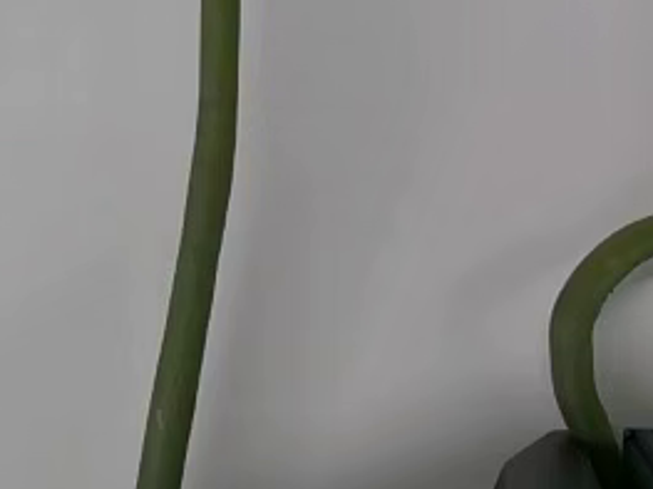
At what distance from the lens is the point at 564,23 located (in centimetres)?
11.5

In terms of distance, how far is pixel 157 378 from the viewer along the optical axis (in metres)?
0.104

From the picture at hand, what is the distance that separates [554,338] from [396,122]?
3.1cm

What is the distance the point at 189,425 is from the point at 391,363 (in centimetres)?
2.1

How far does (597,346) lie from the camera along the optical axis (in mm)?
99

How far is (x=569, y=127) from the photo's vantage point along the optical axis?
11.0 cm

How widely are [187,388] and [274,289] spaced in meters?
0.014

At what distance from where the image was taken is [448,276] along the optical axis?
4.15 inches

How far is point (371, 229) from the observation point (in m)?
0.109

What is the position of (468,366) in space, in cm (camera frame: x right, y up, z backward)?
(1.5, -1.3, -10.2)

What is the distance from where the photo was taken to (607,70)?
0.111 metres

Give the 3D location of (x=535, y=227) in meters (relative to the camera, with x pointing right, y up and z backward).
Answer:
(0.022, 0.002, -0.106)

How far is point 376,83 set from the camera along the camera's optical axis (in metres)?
0.115

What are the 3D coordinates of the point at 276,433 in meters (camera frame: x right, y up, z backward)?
(-0.005, -0.019, -0.102)

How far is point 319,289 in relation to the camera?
10.7 centimetres
